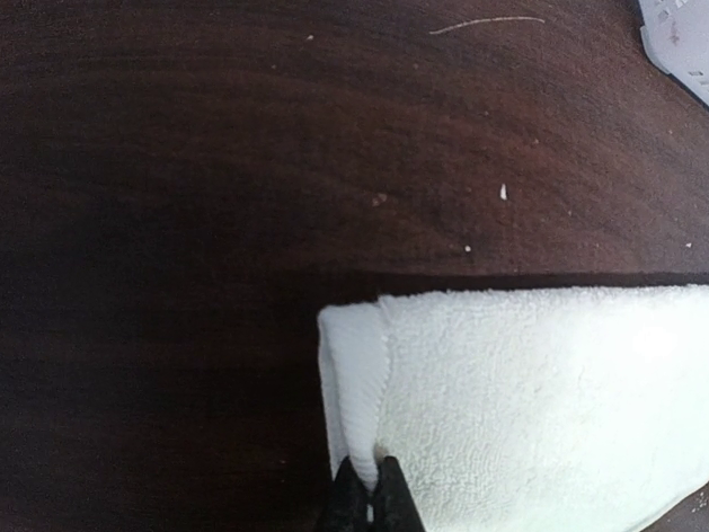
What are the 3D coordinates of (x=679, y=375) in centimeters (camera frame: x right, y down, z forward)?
(15.3, 5.1, 12.8)

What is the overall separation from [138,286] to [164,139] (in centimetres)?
3.7

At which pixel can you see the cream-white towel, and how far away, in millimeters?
[537, 402], 104 millimeters

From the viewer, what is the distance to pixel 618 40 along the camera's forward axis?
4.89 inches

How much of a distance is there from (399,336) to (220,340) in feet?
0.145

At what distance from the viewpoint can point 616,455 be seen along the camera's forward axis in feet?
0.386

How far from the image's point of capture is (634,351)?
0.382 ft

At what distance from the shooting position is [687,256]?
13.4 cm

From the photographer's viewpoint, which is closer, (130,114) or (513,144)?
(130,114)

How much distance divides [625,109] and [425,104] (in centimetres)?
9.8

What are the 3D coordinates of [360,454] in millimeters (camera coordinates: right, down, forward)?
(1, 45, 84)

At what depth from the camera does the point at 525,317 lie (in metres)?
0.103

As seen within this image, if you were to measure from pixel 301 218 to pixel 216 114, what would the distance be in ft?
0.114

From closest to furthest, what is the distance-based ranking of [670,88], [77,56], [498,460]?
[77,56] → [498,460] → [670,88]

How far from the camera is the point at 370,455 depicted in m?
0.084

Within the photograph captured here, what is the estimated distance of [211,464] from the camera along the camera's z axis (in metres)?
0.086

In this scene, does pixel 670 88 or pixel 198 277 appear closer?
pixel 198 277

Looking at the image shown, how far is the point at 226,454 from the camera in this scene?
0.286 feet
